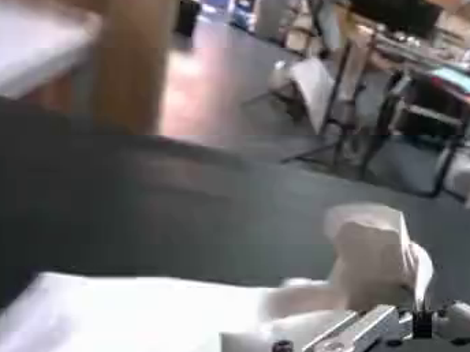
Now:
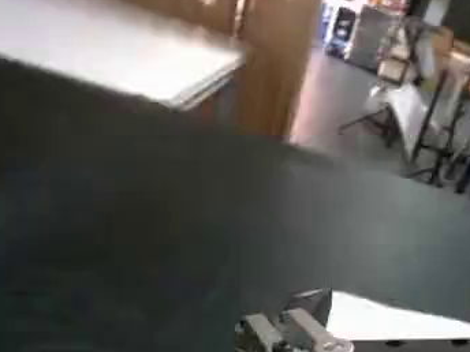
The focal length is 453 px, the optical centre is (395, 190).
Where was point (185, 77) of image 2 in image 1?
[8, 55]
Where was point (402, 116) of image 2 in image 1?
[307, 91]
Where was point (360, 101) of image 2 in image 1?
[264, 76]
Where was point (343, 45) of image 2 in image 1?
[247, 16]
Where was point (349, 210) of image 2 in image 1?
[178, 193]
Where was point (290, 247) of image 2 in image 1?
[96, 234]
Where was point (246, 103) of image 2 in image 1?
[108, 81]
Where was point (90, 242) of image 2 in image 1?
out of view
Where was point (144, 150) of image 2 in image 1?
out of view
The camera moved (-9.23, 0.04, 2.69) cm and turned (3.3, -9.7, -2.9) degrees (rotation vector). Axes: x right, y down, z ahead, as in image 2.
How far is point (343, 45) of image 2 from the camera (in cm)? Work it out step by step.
Same point in image 1: (247, 16)
Lens distortion: small
Corrected for the turn = (247, 16) rotated by (-3.3, 9.7, 2.9) degrees = (338, 46)
Parallax in x = 338 - 343 = -5 px, too small to triangulate
Depth by eye: about 674.2 cm
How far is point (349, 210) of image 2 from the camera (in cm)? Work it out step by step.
Same point in image 1: (178, 193)
Lens distortion: small
Corrected for the turn = (178, 193) rotated by (-3.3, 9.7, 2.9) degrees = (265, 210)
Parallax in x = 265 - 349 = -84 px
Pixels from centre = 265 - 395 = -130 px
Depth = (focal length * move right - pixels from centre * move ahead) / parallax = (453 * (-9.23) - (-130) * 2.69) / (-84) = (-4181.19 - (-349.7)) / (-84) = -3831.49 / (-84) = 45.6 cm
